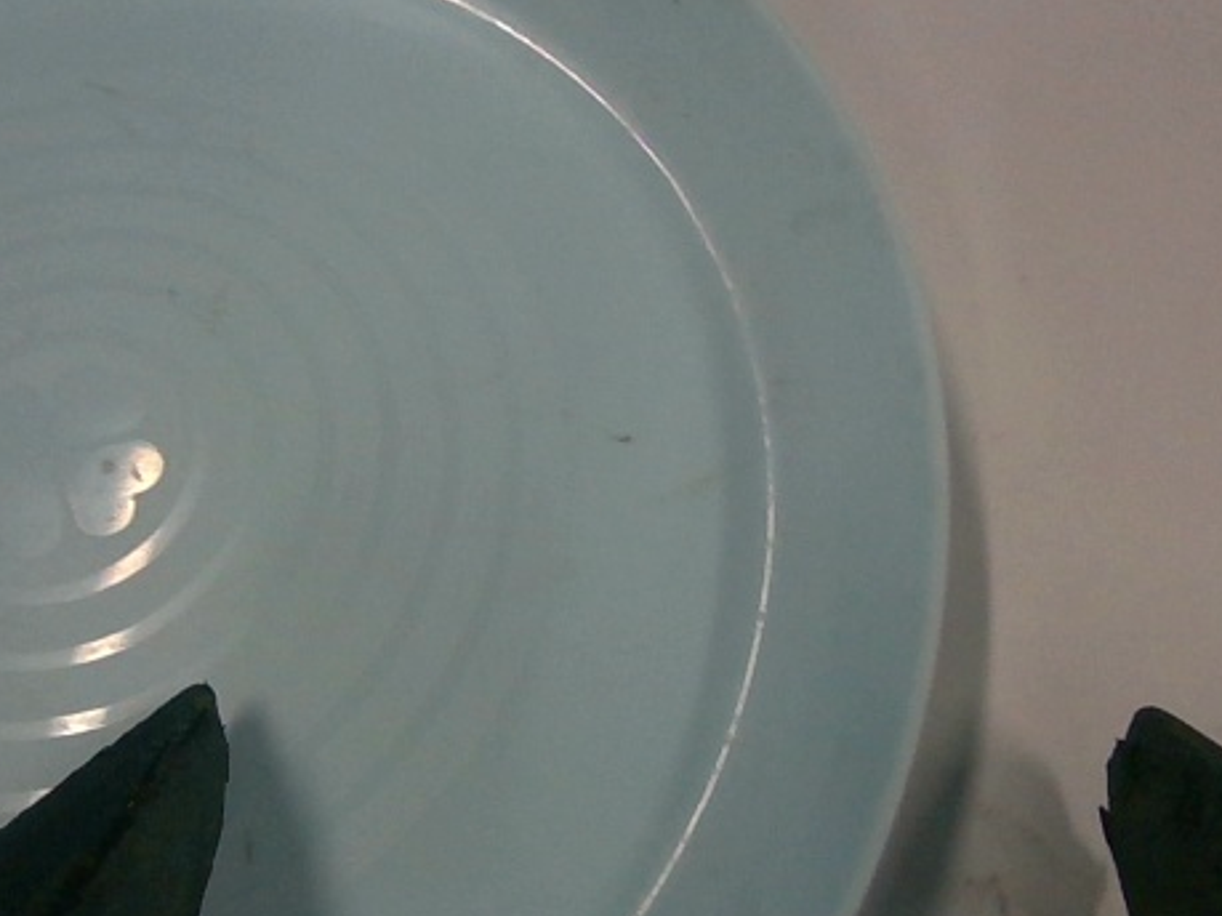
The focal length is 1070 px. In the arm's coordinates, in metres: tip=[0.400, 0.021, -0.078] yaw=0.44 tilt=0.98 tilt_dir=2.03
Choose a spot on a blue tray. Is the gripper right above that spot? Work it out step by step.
Blue tray: at (318, 438)
Spot straight below the gripper: (660, 735)
Offset right in the picture ≈ -0.038 m
Offset up in the picture ≈ 0.032 m
Picture right, in the arm's axes = (cos(yaw), sin(yaw)) = (cos(0.44), sin(0.44)) = (0.905, 0.426)
Picture up, in the arm's axes = (-sin(yaw), cos(yaw)) = (-0.426, 0.905)
Move = offset right × picture right + offset up × picture up = -0.038 × (0.905, 0.426) + 0.032 × (-0.426, 0.905) = (-0.048, 0.013) m
Target = tip + move = (0.400, 0.021) + (-0.048, 0.013) = (0.352, 0.034) m
Length of the move = √((-0.048)² + 0.013²) = 0.050 m
Lined up (within 0.02 m)? 0.050 ≥ 0.02, so no
